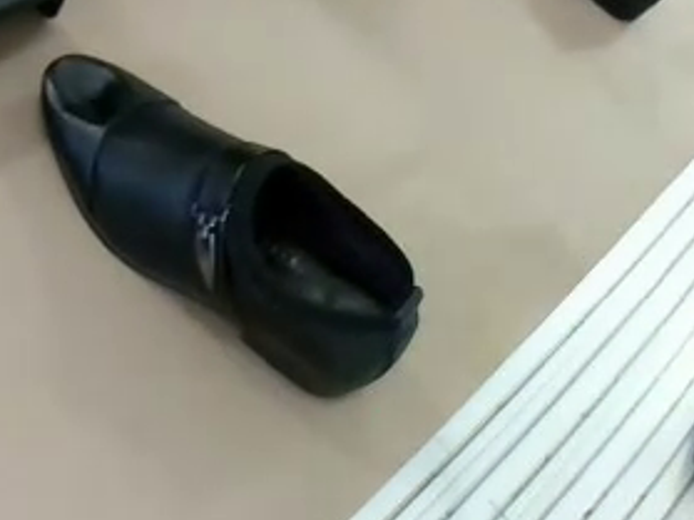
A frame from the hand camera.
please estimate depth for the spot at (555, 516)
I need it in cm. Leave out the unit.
72.5
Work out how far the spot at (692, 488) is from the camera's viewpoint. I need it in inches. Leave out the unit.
31.0
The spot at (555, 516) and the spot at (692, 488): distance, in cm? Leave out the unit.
16.2
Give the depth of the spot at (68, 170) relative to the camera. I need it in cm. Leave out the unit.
51.7
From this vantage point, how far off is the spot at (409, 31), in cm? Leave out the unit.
69.3
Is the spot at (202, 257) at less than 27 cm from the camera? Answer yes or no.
no
